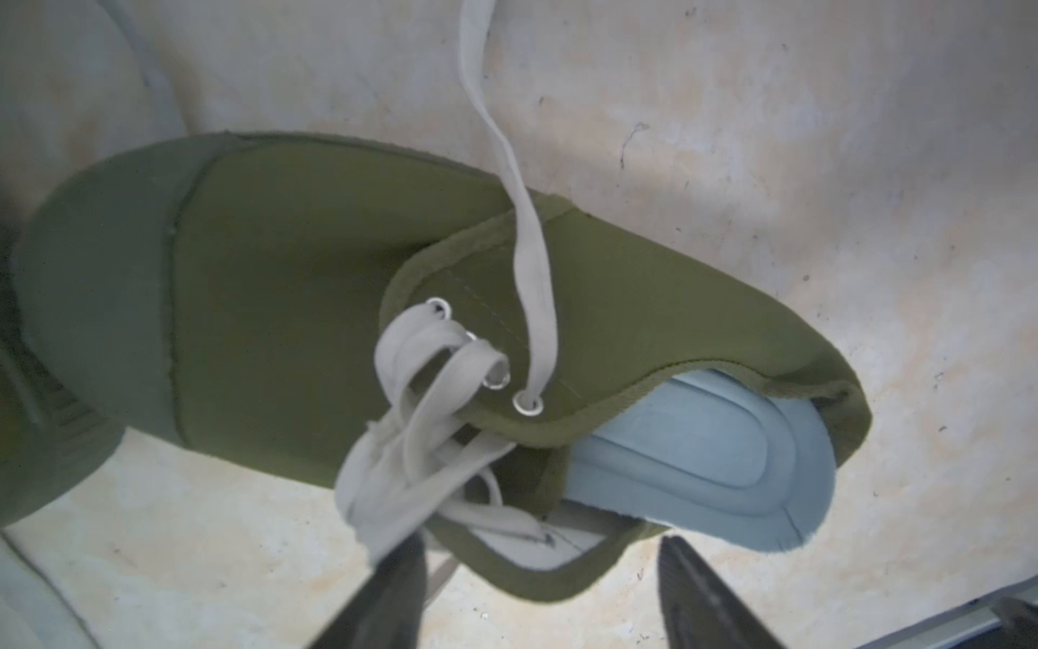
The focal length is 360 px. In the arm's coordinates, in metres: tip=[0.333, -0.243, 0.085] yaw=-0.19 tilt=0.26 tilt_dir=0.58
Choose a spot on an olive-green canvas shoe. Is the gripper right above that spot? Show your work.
Olive-green canvas shoe: pixel (281, 309)
Where the gripper would land: (500, 416)
Gap right in the picture: about -0.066 m
Gap up in the picture: about 0.056 m
Picture right, in the arm's axes = (cos(yaw), sin(yaw)) = (cos(-0.19), sin(-0.19)) = (0.982, -0.189)
Picture up, in the arm's axes = (-sin(yaw), cos(yaw)) = (0.189, 0.982)
Move = gap right * picture right + gap up * picture up = -0.066 * (0.982, -0.189) + 0.056 * (0.189, 0.982) = (-0.054, 0.067) m
Goal = tip + move = (0.333, -0.243) + (-0.054, 0.067) = (0.279, -0.176) m
Distance to move = sqrt((-0.054)^2 + 0.067^2) = 0.086 m
Lined up (within 0.02 m)? 0.086 >= 0.02, so no
